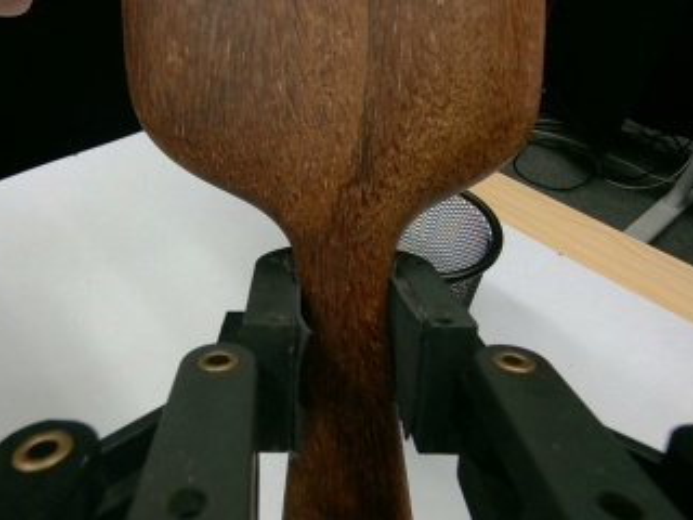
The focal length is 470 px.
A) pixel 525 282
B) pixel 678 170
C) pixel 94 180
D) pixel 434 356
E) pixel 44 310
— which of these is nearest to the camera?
pixel 434 356

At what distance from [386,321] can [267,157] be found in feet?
0.120

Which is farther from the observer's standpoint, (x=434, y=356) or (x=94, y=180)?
(x=94, y=180)

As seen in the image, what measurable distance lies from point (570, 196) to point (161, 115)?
1691mm

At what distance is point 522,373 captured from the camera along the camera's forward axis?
71mm

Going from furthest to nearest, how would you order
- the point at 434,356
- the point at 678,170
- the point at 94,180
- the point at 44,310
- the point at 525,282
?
1. the point at 678,170
2. the point at 94,180
3. the point at 525,282
4. the point at 44,310
5. the point at 434,356

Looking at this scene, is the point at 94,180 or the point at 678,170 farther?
the point at 678,170

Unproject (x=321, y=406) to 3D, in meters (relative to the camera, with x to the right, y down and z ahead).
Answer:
(-0.005, 0.027, 0.086)

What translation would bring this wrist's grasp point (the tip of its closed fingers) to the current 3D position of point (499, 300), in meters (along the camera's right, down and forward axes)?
(0.113, 0.021, 0.245)

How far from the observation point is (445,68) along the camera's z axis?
0.081 metres

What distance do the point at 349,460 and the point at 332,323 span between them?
0.025m

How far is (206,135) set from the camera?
3.31 inches

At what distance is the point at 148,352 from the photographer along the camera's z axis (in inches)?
11.75

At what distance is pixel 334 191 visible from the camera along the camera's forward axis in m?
0.082

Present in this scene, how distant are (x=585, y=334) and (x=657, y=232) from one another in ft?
4.359

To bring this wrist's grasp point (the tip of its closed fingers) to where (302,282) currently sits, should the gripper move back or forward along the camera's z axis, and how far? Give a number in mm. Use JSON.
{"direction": "back", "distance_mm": 26}

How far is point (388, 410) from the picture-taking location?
0.086m

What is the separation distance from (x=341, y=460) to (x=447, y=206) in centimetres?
22.5

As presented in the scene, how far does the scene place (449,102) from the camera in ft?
0.269

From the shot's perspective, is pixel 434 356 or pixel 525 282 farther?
pixel 525 282

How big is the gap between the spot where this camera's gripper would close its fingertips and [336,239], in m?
0.032

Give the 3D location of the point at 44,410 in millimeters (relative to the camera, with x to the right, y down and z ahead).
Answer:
(-180, 90, 262)

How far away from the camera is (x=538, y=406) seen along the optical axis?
0.064m

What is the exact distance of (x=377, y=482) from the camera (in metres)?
0.085

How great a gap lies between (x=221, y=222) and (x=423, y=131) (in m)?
0.340

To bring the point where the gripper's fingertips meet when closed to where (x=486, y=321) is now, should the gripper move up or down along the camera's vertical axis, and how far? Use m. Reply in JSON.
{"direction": "down", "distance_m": 0.035}

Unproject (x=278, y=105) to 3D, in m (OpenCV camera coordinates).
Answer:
(-0.012, -0.026, 0.078)
